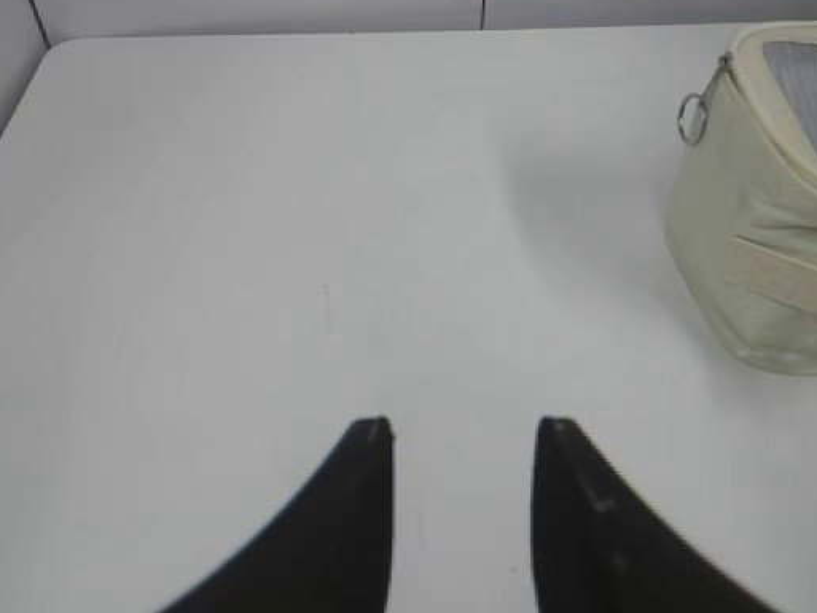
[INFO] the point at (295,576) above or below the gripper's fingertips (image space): below
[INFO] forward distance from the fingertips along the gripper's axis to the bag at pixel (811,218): 28 cm
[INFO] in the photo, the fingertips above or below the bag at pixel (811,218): below
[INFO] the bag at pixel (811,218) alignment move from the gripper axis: right 18 cm; down 5 cm
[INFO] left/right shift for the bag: right 18 cm
